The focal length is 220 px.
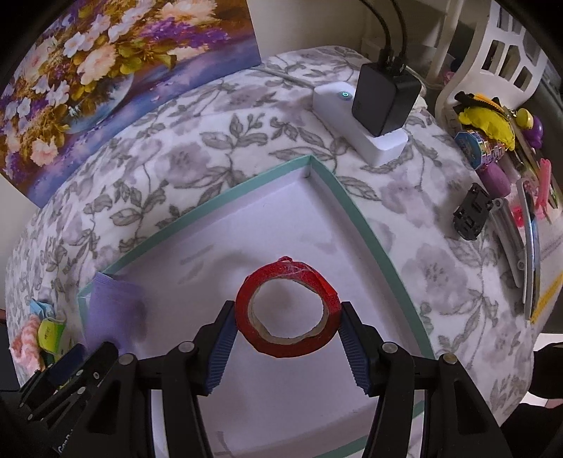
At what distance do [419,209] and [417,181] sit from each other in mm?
34

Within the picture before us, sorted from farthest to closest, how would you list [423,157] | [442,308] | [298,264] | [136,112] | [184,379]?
[136,112], [423,157], [442,308], [298,264], [184,379]

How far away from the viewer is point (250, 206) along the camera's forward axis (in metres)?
0.190

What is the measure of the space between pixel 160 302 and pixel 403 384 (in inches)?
7.69

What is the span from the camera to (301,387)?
0.480 ft

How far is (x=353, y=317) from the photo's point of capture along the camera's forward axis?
0.095 meters

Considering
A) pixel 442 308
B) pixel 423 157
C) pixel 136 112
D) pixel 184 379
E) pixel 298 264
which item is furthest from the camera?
pixel 136 112

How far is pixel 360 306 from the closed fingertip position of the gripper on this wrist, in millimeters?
67

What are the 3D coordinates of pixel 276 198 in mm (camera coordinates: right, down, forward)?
(-8, -45, 190)

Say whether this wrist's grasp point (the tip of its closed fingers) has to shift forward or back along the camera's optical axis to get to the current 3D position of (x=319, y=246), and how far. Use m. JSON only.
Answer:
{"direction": "forward", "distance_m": 0.046}

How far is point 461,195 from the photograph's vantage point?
0.591ft

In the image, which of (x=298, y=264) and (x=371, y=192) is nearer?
(x=298, y=264)

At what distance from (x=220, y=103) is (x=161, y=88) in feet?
0.410

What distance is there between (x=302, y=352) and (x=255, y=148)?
0.197m

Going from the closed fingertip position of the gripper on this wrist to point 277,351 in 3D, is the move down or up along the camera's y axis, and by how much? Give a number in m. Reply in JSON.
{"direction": "down", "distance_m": 0.018}

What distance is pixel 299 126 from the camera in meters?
0.214

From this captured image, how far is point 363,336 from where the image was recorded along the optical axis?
0.082m

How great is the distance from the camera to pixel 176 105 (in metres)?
0.251

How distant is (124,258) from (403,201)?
270 millimetres

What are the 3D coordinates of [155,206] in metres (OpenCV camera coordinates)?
(-0.143, -0.045, 0.203)

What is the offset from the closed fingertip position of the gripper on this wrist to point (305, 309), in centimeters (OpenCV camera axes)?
(1.5, 1.1, 3.4)

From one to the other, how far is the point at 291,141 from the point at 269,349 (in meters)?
0.197

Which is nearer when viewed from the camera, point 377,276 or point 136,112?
point 377,276

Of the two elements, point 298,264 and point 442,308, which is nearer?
point 298,264

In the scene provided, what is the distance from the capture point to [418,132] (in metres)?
0.206

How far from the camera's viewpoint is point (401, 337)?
148mm

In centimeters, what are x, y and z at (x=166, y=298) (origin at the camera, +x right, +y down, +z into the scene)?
(-10.8, 4.6, 17.3)
